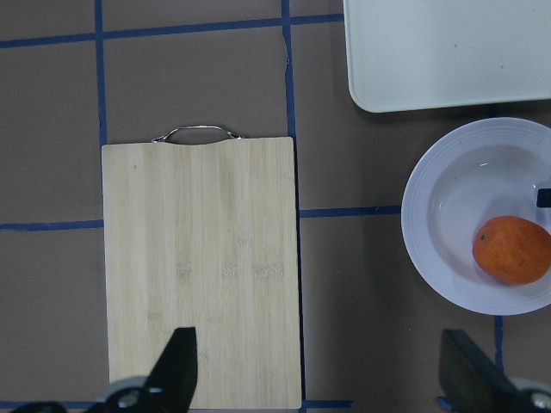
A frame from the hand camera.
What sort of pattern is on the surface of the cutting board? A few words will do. Straight, striped wood grain
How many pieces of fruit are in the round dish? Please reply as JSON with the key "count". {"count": 1}
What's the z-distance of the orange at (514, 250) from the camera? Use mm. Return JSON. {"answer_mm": 441}
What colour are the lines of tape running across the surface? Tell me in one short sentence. The tape lines are dark blue.
